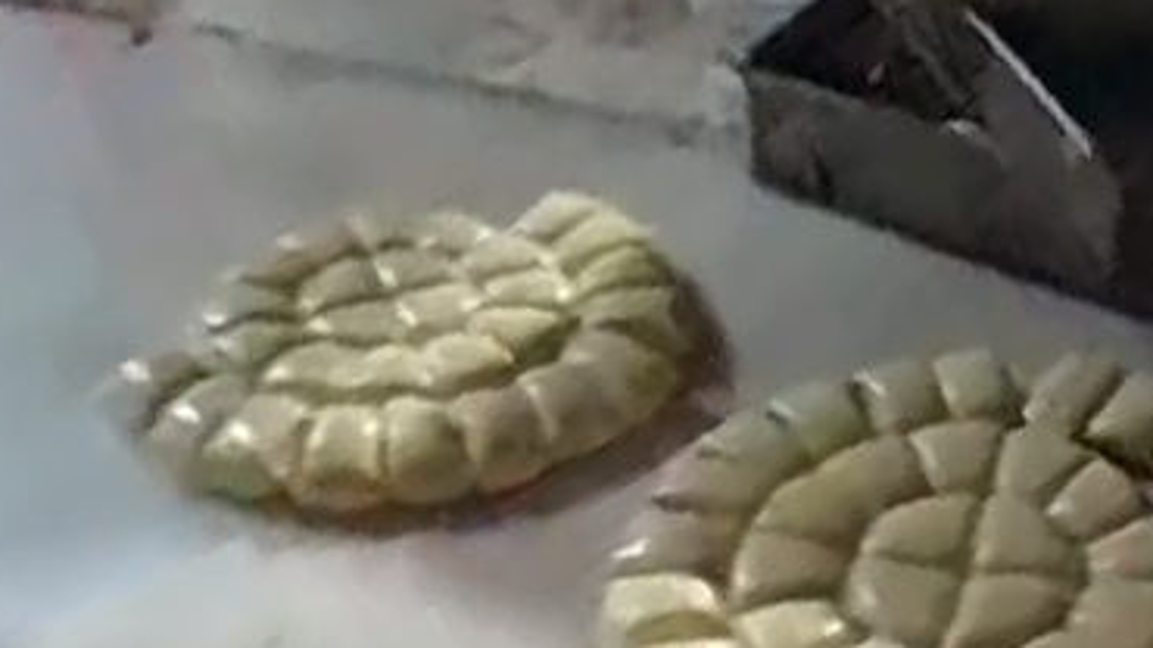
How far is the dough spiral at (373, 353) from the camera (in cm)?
101.8
